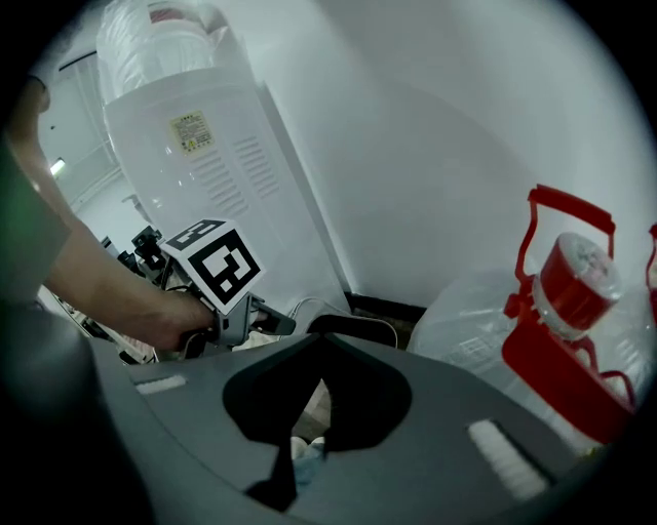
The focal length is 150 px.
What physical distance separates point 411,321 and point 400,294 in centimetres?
13.3

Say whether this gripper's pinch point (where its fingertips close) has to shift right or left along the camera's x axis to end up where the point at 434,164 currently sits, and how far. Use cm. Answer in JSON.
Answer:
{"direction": "right", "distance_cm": 17.2}

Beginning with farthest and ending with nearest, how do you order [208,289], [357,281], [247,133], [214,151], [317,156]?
1. [357,281]
2. [317,156]
3. [247,133]
4. [214,151]
5. [208,289]

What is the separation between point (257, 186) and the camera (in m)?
0.252

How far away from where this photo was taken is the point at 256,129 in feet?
0.717

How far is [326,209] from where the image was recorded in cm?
37.0

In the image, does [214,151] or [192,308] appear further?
[214,151]

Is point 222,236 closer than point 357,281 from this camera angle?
Yes

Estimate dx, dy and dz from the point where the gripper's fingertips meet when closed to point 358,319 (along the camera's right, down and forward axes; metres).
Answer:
(0.085, 0.104, 0.290)

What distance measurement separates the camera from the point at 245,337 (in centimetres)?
13.4

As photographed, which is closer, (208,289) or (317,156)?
(208,289)

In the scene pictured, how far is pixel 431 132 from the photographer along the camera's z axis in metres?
0.163

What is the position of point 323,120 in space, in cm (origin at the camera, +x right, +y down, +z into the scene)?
(-1.0, -25.4, 22.4)

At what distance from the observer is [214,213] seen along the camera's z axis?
0.679ft

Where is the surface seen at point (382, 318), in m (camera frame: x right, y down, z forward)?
(0.197, 0.215, 0.542)

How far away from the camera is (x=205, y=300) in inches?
4.56

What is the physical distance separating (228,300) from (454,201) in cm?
34.2

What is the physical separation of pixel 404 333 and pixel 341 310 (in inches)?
9.53

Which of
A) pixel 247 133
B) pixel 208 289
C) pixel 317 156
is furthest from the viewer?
pixel 317 156

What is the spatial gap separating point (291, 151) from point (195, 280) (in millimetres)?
313

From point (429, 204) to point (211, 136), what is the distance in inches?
15.03

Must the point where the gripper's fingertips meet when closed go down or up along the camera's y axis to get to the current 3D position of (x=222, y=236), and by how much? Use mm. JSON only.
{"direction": "up", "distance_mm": 75}

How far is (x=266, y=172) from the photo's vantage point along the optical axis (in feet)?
0.847

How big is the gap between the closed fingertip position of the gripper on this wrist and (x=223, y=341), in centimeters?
9.6

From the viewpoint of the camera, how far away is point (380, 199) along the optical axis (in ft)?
0.936

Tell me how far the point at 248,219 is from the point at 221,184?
7.7cm

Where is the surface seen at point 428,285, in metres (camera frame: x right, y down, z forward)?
(0.257, 0.064, 0.360)
